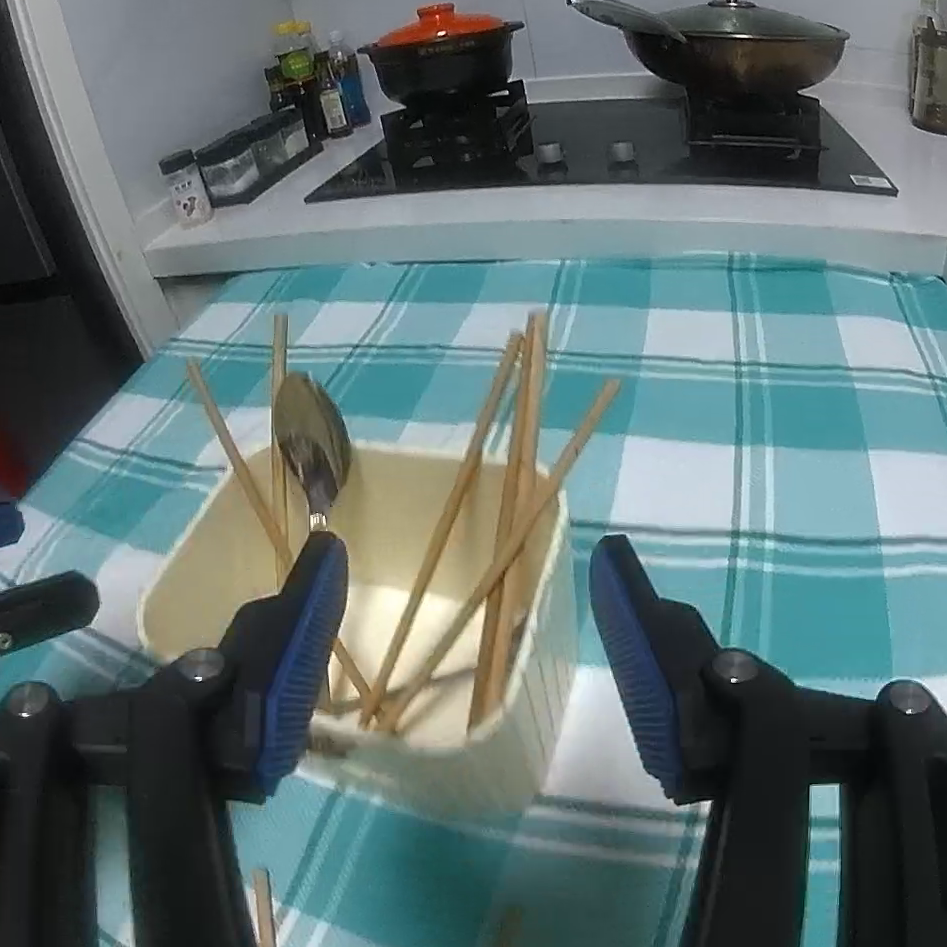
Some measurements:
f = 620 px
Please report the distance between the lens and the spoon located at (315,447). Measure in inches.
10.3
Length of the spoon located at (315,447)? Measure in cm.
5.9
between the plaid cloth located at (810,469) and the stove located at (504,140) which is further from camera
stove
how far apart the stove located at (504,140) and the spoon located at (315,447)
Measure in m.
0.675
